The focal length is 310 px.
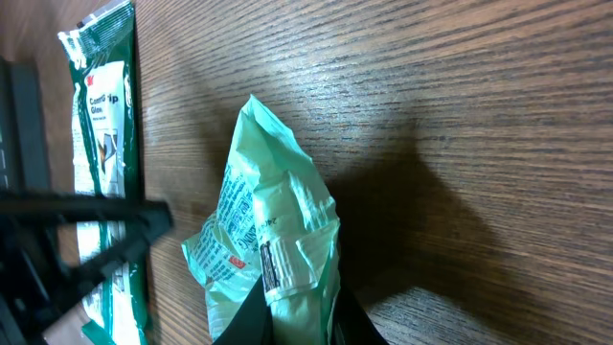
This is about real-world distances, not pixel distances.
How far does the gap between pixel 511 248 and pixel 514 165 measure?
0.071 ft

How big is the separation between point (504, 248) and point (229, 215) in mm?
80

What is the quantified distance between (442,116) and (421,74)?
14 millimetres

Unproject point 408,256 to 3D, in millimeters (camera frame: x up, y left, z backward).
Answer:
(-27, -34, -99)

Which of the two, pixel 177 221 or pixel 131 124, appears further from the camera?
pixel 131 124

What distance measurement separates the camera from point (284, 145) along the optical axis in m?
0.087

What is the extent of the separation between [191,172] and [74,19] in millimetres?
257

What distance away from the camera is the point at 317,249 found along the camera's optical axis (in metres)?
0.074

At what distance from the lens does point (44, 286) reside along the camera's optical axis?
138 mm

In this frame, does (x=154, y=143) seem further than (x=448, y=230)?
Yes

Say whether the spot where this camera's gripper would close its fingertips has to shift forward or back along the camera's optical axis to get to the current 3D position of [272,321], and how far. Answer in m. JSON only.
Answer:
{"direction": "back", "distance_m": 0.025}

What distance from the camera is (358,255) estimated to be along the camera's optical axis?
11.1 centimetres

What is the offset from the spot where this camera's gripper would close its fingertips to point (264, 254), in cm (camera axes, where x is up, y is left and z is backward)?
(1.5, 0.9, 2.0)

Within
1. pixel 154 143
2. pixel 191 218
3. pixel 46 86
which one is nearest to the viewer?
pixel 191 218

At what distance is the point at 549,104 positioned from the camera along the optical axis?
0.072 meters

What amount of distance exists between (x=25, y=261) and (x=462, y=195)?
0.173m

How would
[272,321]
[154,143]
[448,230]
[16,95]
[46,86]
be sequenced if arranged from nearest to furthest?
[272,321] < [448,230] < [154,143] < [46,86] < [16,95]

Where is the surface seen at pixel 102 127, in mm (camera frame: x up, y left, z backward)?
(34, 155, -238)

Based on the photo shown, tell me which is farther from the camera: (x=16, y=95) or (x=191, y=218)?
(x=16, y=95)

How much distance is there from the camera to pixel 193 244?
12.6cm

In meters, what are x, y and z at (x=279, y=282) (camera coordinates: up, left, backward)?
(-0.025, 0.006, -0.071)

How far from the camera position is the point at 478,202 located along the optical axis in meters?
0.084

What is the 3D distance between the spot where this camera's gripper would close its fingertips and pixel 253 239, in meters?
0.021

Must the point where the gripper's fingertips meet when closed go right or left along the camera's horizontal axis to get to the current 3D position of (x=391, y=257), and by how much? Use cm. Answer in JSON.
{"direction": "right", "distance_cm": 2.9}

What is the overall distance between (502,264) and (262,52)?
11.6 cm

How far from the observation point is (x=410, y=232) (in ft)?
0.320

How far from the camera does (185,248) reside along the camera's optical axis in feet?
0.430
